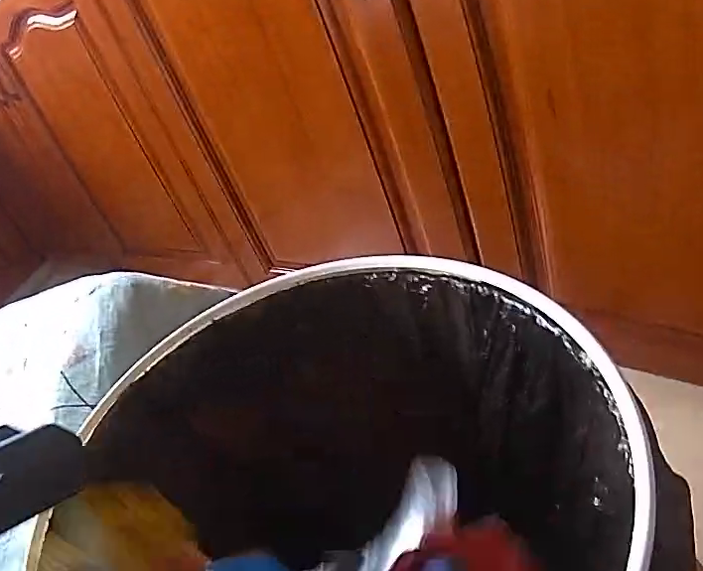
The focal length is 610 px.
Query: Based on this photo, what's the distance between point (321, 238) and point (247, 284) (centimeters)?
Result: approx. 24.4 cm
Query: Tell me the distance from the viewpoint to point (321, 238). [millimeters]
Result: approx. 868 mm
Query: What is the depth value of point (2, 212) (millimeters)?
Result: approx. 1445 mm
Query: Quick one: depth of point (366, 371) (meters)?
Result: approx. 0.244 m
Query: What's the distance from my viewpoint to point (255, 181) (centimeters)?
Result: approx. 85.9 cm
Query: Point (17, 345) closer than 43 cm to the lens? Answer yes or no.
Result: yes
